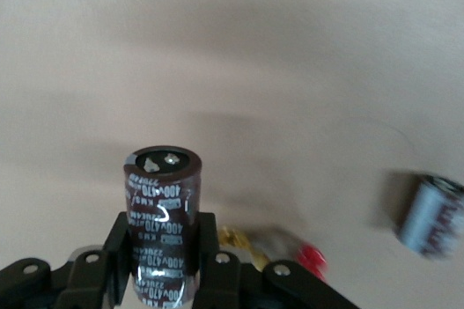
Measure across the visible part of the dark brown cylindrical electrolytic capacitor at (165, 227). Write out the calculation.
True size ≈ 2.6 cm
Edges: (129, 227), (196, 227)
Size in the image = 196 - 129 = 67 px
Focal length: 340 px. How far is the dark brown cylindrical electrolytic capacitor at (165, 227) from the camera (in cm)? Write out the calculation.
Distance from the camera = focal length · true size / size in the image = 340 · 2.6 / 67 = 13.2 cm
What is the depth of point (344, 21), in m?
0.197
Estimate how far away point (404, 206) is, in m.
0.238
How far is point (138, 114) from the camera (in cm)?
21.8
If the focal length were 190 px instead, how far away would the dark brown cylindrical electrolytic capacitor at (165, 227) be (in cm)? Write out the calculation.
Distance from the camera = focal length · true size / size in the image = 190 · 2.6 / 67 = 7.4 cm
